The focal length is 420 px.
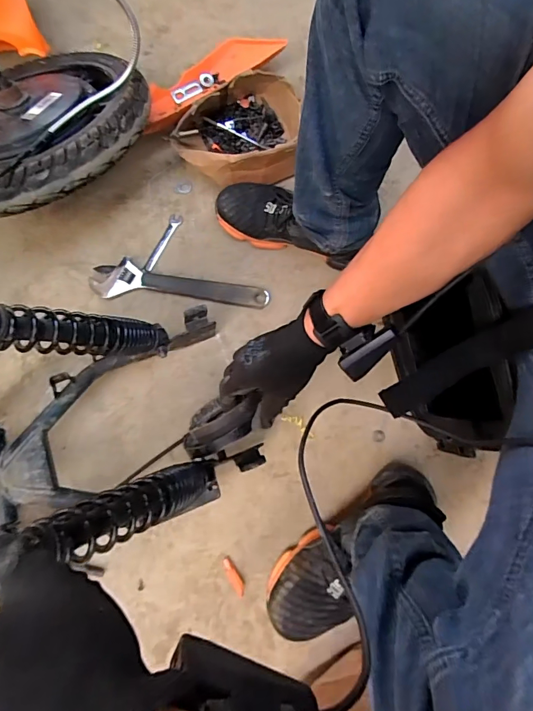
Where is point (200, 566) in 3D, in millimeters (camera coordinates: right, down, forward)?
(-95, 281, 676)

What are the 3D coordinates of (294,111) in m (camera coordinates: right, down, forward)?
(0.049, -0.426, 0.656)

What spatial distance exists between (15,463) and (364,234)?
54.6cm

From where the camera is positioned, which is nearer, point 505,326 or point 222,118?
point 505,326

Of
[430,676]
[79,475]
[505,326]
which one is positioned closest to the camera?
[430,676]

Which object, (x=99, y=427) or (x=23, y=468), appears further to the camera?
(x=99, y=427)

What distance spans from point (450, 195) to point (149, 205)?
21.53 inches

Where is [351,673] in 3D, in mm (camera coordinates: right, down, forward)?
(106, 382, 635)

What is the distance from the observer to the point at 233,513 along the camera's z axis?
0.678 m

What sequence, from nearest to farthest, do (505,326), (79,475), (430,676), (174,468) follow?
(430,676) → (505,326) → (174,468) → (79,475)

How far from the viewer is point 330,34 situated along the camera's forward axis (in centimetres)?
31.2

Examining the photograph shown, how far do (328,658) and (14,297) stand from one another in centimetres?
69.5

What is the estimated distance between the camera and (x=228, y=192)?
2.101 feet

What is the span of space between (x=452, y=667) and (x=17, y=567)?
0.232 m

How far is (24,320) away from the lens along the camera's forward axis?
0.405 metres

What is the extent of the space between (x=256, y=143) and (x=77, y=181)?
13.23 inches

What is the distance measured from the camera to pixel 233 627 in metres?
0.669

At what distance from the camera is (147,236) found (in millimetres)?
705

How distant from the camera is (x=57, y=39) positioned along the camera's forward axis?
0.730 meters

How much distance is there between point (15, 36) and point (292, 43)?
0.524 m

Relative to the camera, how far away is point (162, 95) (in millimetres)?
694

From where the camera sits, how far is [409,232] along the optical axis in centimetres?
34.7

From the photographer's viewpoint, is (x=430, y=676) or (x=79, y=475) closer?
(x=430, y=676)
